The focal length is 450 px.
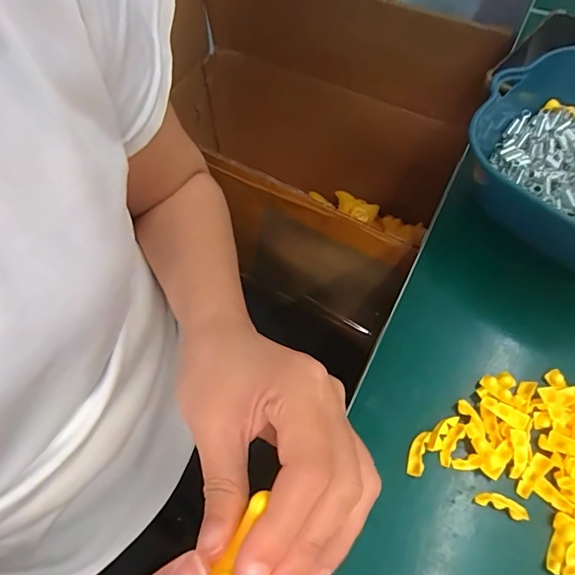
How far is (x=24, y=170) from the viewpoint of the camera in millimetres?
185

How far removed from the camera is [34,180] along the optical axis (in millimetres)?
189

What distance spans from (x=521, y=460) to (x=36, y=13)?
341 mm

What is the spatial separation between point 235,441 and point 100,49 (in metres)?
0.187

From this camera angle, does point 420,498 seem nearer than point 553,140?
Yes

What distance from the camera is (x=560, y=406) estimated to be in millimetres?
292

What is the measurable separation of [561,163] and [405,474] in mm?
280

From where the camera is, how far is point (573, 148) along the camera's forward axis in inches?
14.72

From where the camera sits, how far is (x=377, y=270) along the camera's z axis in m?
0.464

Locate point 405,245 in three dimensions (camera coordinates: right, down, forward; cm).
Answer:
(10.9, -3.8, 41.2)

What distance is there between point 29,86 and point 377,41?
22.91 inches

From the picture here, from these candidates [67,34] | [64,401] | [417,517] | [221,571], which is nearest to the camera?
[221,571]

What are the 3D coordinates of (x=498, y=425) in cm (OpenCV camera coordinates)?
(13.7, 9.0, 29.3)

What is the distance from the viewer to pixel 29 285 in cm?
19.8

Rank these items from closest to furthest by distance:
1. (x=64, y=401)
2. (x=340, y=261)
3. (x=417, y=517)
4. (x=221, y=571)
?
(x=221, y=571), (x=64, y=401), (x=417, y=517), (x=340, y=261)

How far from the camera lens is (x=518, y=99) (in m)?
0.402

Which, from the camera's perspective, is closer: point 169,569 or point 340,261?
point 169,569

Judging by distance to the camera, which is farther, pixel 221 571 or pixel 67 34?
pixel 67 34

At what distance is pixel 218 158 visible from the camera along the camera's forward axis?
464mm

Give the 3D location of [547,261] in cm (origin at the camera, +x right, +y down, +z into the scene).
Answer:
(20.7, -2.0, 35.7)

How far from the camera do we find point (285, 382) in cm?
18.0

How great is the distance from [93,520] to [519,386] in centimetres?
30.6

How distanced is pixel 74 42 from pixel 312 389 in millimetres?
176
